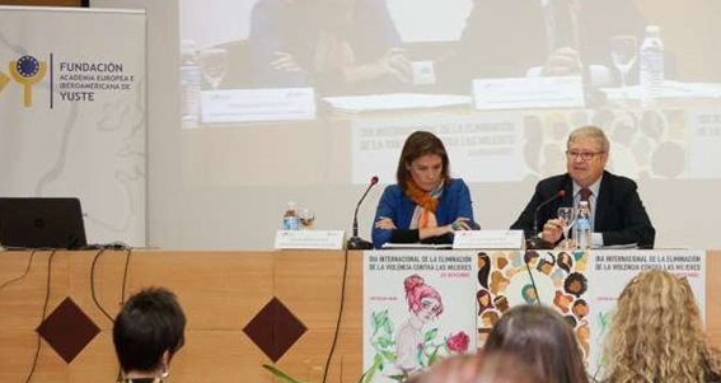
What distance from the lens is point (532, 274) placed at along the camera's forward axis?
5.57 meters

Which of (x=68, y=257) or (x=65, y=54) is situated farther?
(x=65, y=54)

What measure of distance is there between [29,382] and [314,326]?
129 centimetres

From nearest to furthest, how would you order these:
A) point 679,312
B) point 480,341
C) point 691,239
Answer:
point 679,312 → point 480,341 → point 691,239

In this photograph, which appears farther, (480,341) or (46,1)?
(46,1)

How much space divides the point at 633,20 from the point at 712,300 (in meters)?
2.42

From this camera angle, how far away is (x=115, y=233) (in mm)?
8052

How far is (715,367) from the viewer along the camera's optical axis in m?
3.55

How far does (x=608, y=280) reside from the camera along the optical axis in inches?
216

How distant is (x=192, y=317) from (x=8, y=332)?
828 mm

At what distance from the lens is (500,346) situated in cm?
262

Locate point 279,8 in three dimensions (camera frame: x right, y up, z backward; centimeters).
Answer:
(-46, 104, -798)

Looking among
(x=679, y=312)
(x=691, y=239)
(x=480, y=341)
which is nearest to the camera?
(x=679, y=312)

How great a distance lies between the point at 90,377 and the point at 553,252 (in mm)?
2069

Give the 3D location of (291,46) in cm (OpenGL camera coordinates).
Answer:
(-38, 82, -796)

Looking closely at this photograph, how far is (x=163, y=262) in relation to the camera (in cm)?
607

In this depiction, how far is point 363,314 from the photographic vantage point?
579 centimetres

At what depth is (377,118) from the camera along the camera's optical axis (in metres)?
7.82

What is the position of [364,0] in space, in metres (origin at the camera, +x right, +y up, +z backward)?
(0.02, 1.07, -7.87)

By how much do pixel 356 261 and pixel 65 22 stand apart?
3074mm

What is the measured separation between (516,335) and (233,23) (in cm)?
574

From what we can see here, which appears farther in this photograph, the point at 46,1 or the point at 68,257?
the point at 46,1

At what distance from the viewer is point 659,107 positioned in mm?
7499
